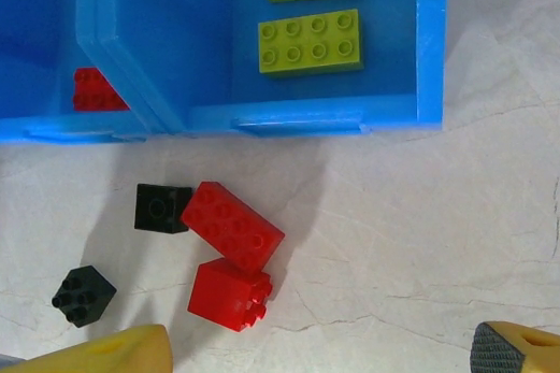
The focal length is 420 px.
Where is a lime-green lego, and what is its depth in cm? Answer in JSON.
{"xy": [321, 43], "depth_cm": 25.4}
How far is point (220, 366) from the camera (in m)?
0.297
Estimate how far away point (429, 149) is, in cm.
25.9
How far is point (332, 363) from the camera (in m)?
0.275
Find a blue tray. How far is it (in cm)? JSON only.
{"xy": [171, 2], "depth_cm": 22.7}
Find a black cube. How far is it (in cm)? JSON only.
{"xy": [161, 204], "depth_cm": 28.6}
